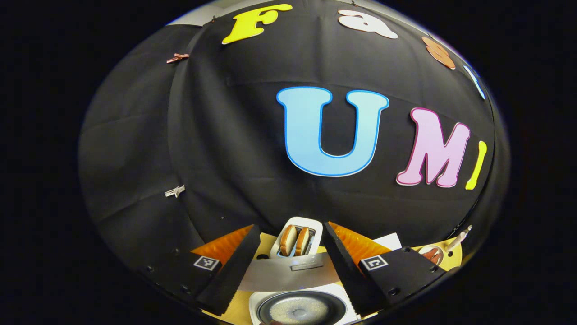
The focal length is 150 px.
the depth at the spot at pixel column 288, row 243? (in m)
approx. 0.350 m
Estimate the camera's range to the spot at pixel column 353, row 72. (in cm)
approx. 31.0 cm
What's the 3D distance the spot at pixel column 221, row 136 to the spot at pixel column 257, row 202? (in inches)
approx. 12.6 in
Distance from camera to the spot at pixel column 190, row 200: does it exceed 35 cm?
yes
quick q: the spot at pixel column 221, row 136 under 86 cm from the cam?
yes
